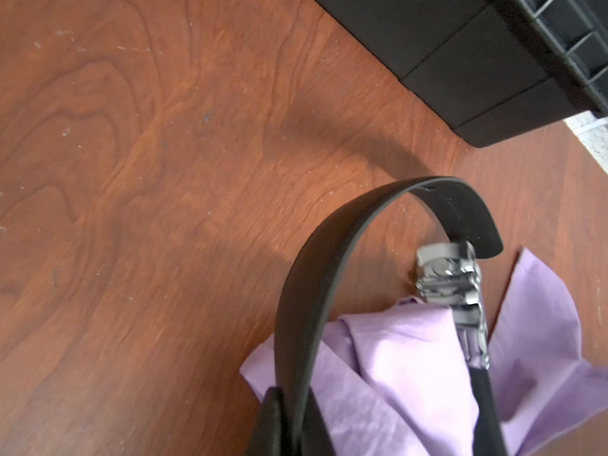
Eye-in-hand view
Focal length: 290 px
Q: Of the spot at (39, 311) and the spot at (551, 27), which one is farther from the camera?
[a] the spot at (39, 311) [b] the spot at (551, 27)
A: [b]
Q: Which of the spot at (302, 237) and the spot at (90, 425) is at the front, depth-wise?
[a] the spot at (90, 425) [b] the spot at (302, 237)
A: [a]
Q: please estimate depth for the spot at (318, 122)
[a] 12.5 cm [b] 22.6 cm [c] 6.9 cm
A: [b]
